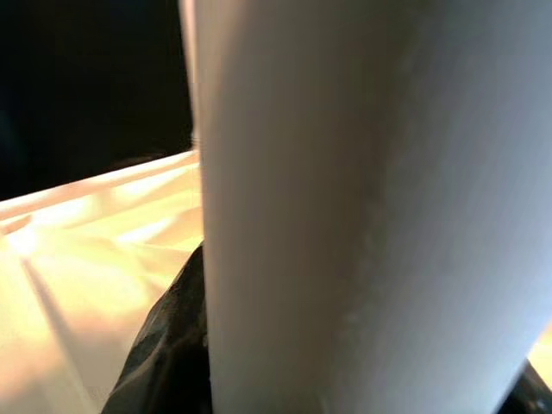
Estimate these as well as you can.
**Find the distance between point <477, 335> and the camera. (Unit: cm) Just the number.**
6.5

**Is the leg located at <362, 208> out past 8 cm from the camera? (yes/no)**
No.

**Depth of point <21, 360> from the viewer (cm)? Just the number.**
23.0

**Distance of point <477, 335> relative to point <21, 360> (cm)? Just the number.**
27.9

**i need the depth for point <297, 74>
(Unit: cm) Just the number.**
4.3

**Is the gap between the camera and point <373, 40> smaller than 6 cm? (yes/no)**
Yes.

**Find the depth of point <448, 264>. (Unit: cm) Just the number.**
5.7

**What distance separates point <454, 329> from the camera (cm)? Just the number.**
6.3

